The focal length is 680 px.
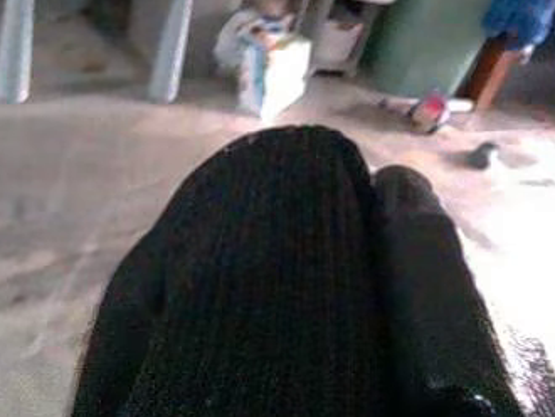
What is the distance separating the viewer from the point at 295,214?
0.07 meters

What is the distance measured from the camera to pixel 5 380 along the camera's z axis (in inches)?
40.31

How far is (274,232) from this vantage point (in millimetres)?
70

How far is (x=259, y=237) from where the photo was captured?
7.0cm

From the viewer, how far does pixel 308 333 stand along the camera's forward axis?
2.43 inches

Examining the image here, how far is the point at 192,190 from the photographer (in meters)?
0.08

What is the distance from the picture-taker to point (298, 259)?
6.7cm
